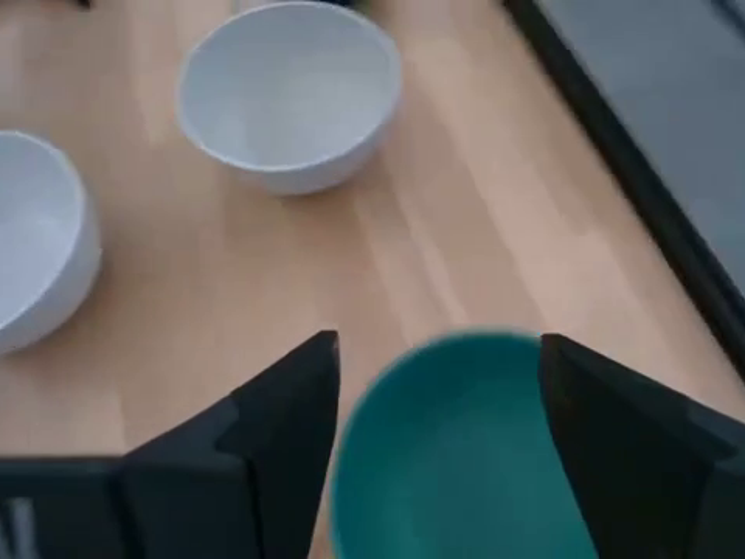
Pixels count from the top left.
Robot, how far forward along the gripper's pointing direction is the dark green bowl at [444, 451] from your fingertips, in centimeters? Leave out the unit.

13.5

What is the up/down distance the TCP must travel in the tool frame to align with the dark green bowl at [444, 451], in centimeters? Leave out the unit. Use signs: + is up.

-13.6

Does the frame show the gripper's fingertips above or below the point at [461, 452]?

above

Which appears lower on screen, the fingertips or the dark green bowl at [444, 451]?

the dark green bowl at [444, 451]

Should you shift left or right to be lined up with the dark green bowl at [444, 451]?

right

